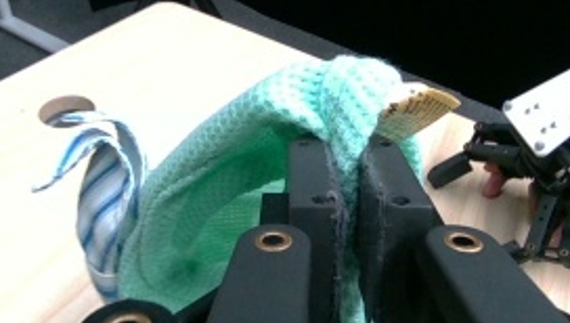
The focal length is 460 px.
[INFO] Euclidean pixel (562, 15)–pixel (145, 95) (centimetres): 84.9
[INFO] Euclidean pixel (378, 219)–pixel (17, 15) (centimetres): 208.0
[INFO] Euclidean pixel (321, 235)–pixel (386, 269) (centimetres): 1.3
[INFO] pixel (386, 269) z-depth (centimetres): 8.0
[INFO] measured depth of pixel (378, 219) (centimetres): 8.0
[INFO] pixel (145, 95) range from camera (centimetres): 47.1
